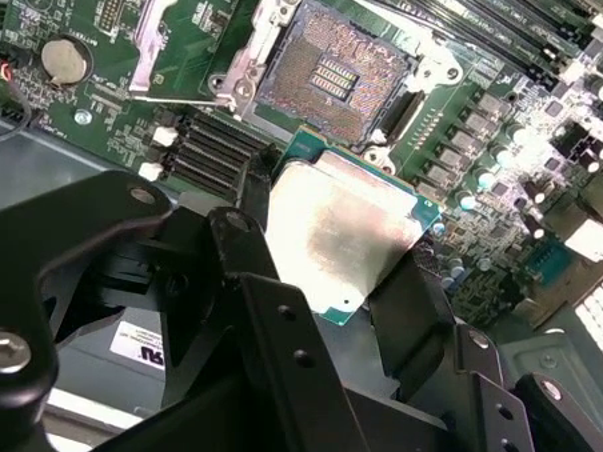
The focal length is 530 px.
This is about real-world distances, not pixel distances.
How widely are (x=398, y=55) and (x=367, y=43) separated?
0.050 ft

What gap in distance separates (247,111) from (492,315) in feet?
0.627

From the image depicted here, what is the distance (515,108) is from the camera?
25.8cm

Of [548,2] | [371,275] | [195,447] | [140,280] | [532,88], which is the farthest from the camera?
[532,88]

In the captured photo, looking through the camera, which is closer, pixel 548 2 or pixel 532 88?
pixel 548 2

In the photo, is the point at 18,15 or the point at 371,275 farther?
the point at 18,15

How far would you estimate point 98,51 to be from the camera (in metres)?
0.245

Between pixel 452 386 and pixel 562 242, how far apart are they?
19.0 centimetres

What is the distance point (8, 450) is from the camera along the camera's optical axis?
5.9 centimetres

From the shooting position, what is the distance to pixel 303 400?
71 mm

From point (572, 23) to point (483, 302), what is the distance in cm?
15.8

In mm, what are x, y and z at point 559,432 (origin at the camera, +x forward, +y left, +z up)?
(101, -51, -41)

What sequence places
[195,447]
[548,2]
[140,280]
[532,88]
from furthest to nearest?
[532,88] → [548,2] → [140,280] → [195,447]

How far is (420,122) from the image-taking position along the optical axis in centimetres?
26.2

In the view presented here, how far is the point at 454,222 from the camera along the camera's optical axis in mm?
289

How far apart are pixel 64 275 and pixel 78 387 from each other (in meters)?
0.089

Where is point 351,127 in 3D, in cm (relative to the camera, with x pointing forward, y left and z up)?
(26.0, -2.4, 4.8)

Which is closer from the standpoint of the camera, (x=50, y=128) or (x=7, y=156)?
(x=7, y=156)

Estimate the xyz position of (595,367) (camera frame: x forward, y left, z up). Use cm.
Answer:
(24.6, -13.9, -6.7)

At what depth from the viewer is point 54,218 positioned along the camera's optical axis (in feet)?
0.286

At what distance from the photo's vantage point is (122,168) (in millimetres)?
276

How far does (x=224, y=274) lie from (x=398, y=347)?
0.194 ft

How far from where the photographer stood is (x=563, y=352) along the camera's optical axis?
255 mm
